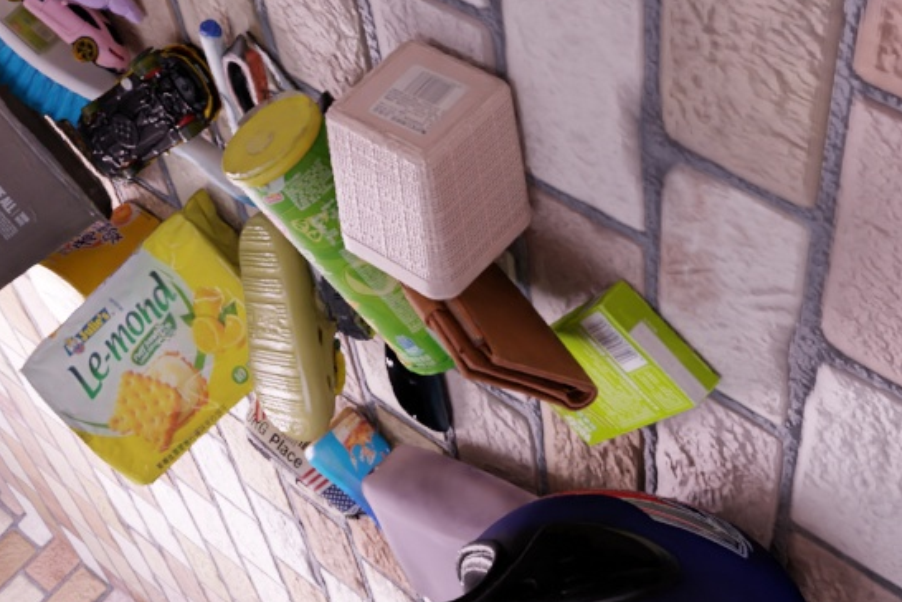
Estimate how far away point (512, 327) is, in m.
0.907
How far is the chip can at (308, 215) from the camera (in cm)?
98.4
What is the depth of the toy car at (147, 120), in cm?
113.4
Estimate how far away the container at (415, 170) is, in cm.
87.2
